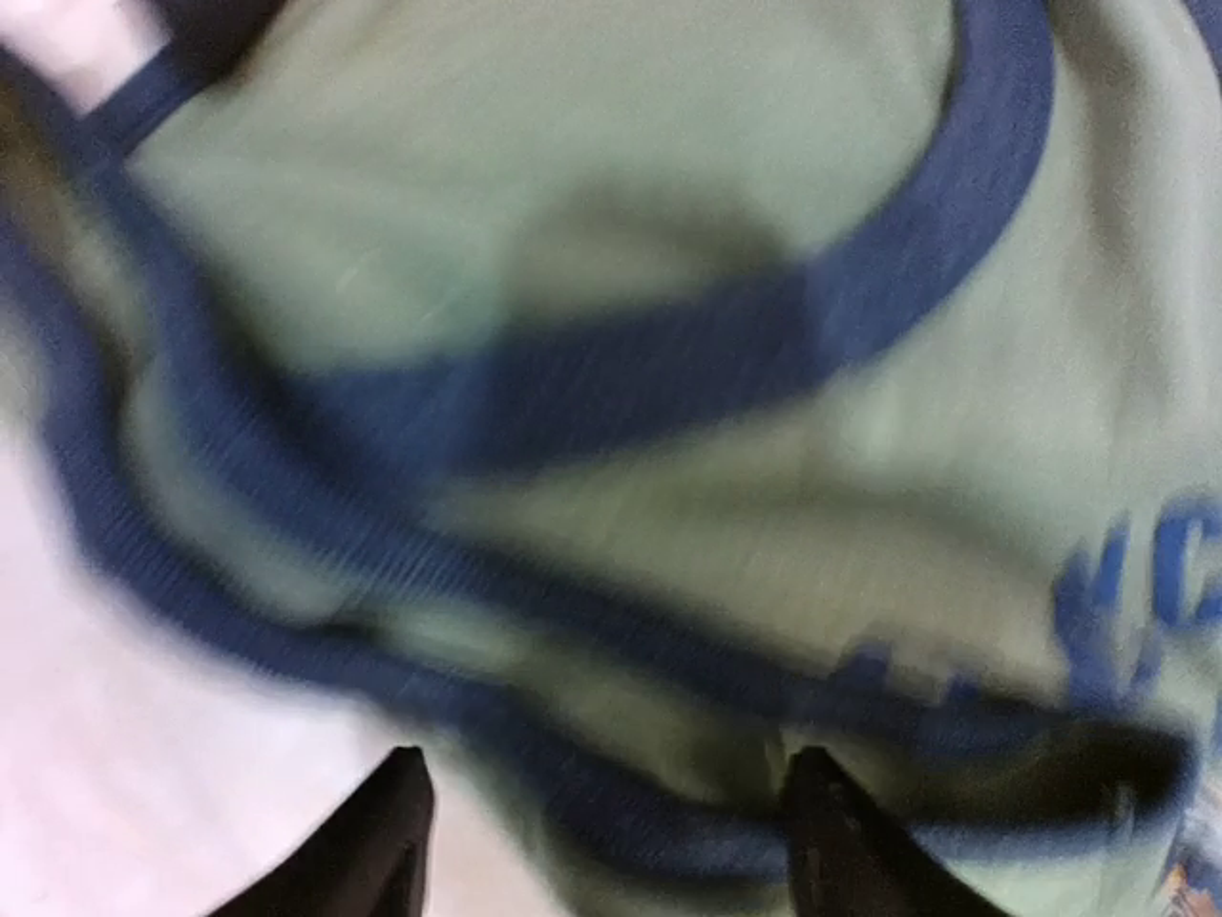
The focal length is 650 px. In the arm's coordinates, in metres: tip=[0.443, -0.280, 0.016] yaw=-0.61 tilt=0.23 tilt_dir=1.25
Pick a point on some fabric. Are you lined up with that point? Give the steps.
Fabric: pixel (611, 831)
Spot straight below the gripper: (613, 735)
Gap right in the picture: about -0.001 m
Gap up in the picture: about -0.024 m
Picture right, in the arm's axes = (cos(yaw), sin(yaw)) = (cos(-0.61), sin(-0.61)) = (0.820, -0.573)
Picture up, in the arm's axes = (-sin(yaw), cos(yaw)) = (0.573, 0.820)
Move = gap right * picture right + gap up * picture up = -0.001 * (0.820, -0.573) + (-0.024) * (0.573, 0.820) = (-0.015, -0.019) m
Goal = tip + move = (0.443, -0.280) + (-0.015, -0.019) = (0.428, -0.299) m
Distance to move = sqrt((-0.015)^2 + (-0.019)^2) = 0.024 m
Lined up (within 0.02 m)? 0.024 >= 0.02, so no
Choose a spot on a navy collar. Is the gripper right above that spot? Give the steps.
Navy collar: pixel (631, 363)
Spot straight below the gripper: (613, 735)
Gap right in the picture: about 0.003 m
Gap up in the picture: about 0.064 m
Picture right, in the arm's axes = (cos(yaw), sin(yaw)) = (cos(-0.61), sin(-0.61)) = (0.820, -0.573)
Picture up, in the arm's axes = (-sin(yaw), cos(yaw)) = (0.573, 0.820)
Move = gap right * picture right + gap up * picture up = 0.003 * (0.820, -0.573) + 0.064 * (0.573, 0.820) = (0.039, 0.051) m
Goal = tip + move = (0.443, -0.280) + (0.039, 0.051) = (0.482, -0.229) m
Distance to move = sqrt(0.039^2 + 0.051^2) = 0.064 m
Lined up (within 0.02 m)? 0.064 >= 0.02, so no
